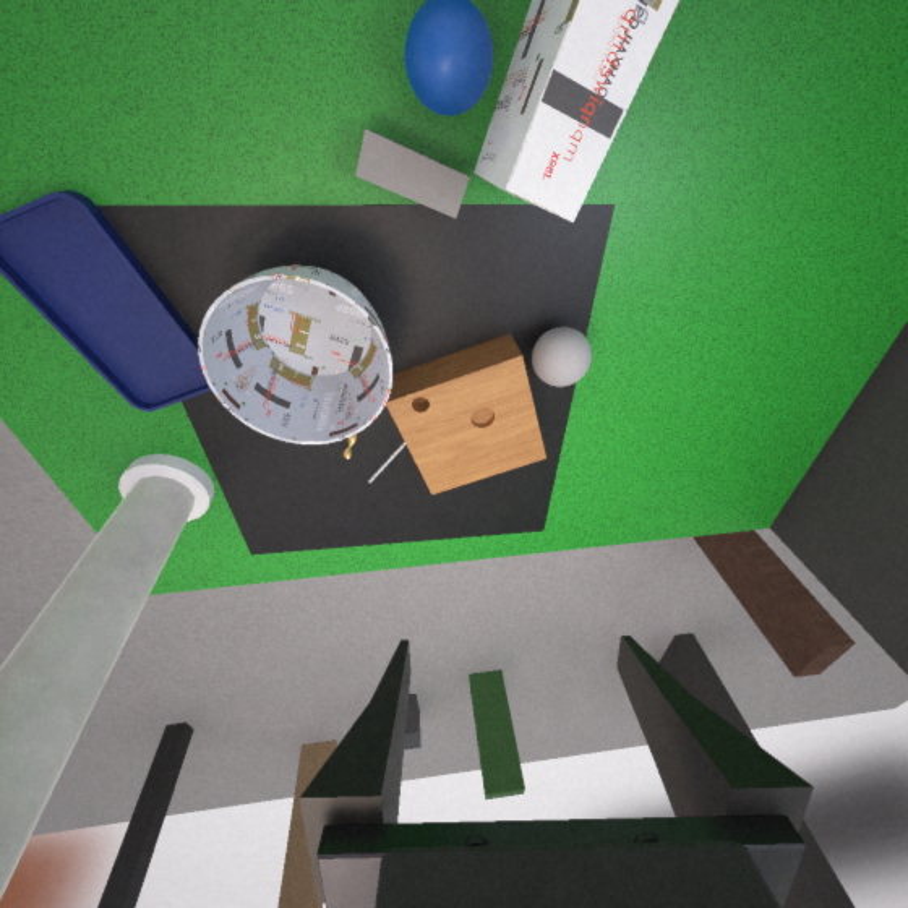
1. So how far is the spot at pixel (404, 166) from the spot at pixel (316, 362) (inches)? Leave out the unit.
7.4
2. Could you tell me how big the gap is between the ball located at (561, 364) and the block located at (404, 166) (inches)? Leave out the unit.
5.2
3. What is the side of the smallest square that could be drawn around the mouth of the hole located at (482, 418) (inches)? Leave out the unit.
0.9
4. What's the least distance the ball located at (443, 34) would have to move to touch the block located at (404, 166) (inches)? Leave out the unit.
1.0
